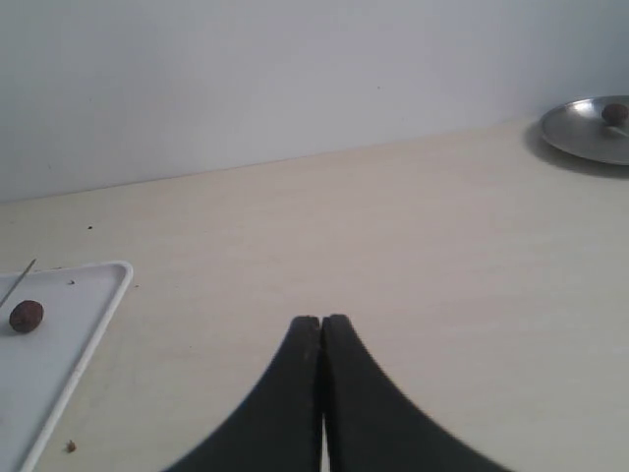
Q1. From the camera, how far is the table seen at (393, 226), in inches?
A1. 19.3

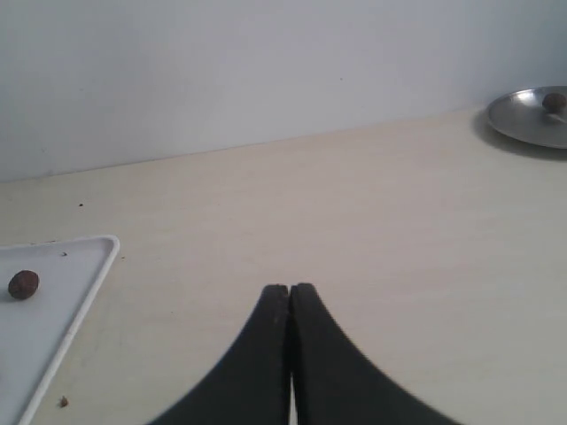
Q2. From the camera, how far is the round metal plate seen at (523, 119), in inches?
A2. 23.4

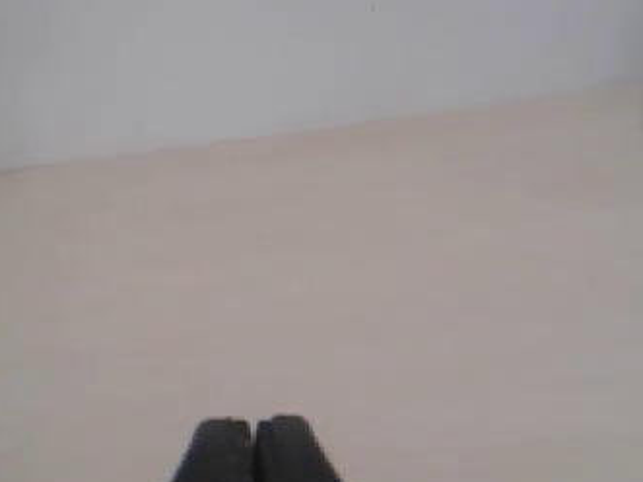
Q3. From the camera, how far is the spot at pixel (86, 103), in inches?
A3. 25.9

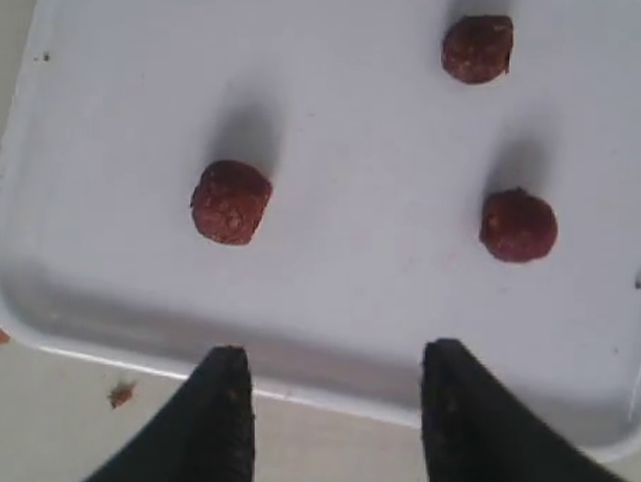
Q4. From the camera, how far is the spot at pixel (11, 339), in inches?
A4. 9.6

